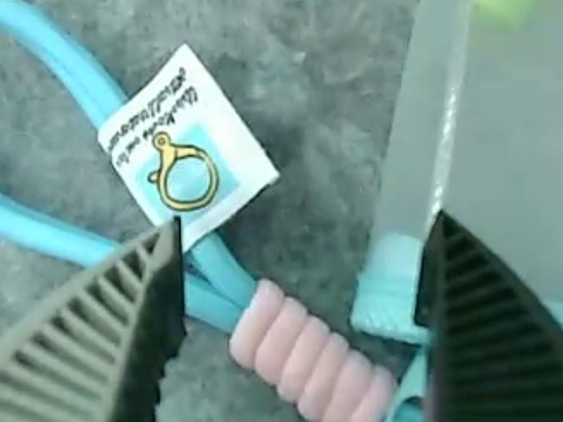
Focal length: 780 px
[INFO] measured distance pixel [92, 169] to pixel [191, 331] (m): 0.04
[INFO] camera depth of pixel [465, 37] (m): 0.16
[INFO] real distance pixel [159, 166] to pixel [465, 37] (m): 0.07
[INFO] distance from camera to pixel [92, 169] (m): 0.16
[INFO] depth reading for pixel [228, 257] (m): 0.15
